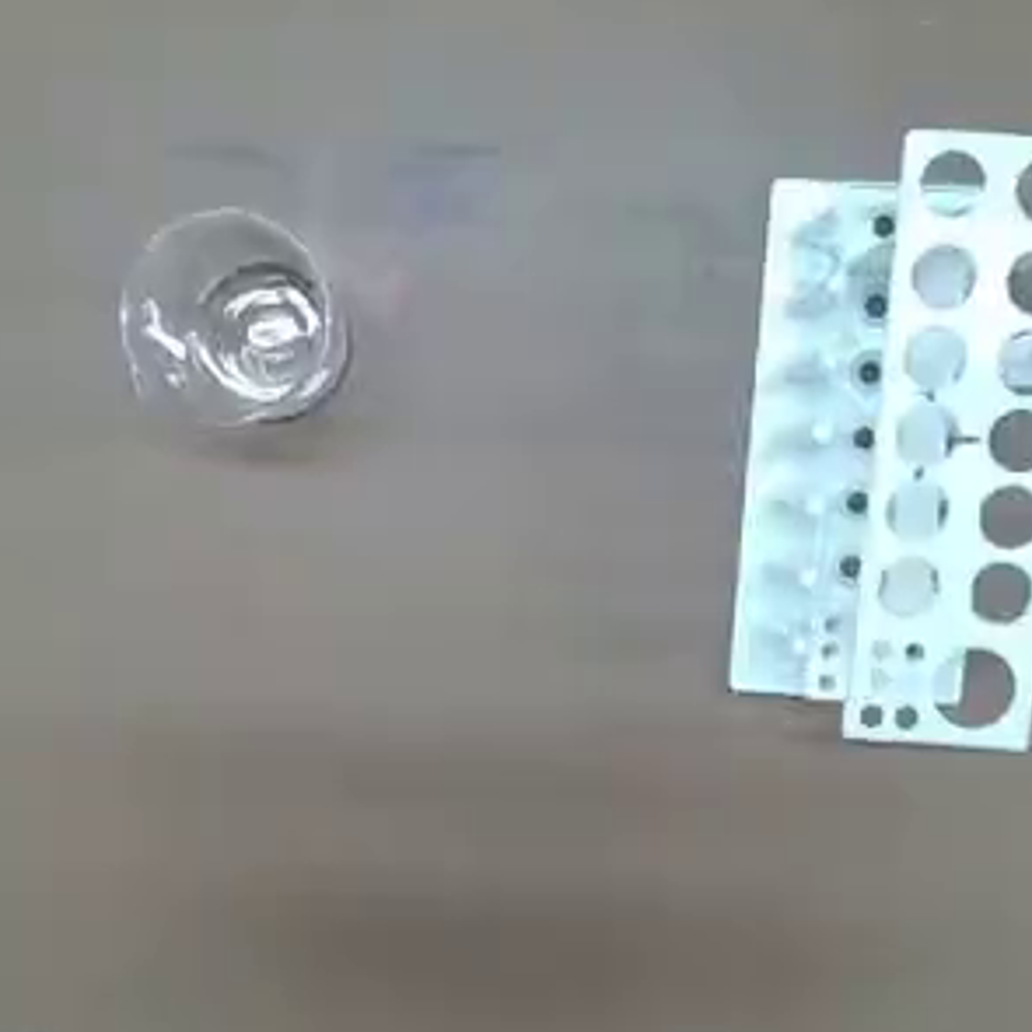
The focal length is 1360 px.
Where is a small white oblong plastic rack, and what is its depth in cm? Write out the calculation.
Position in the image: (970, 463)
Edge pixels: (941, 744), (1004, 139)
Apparent size = sqrt((1004 - 941)^2 + (744 - 139)^2) = 608 px
Actual size ≈ 21.8 cm
Distance = focal length * actual size / apparent size = 1360 * 21.8 / 608 = 48.8 cm
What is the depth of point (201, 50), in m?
0.568
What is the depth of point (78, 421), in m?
0.591
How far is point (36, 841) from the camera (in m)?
0.617
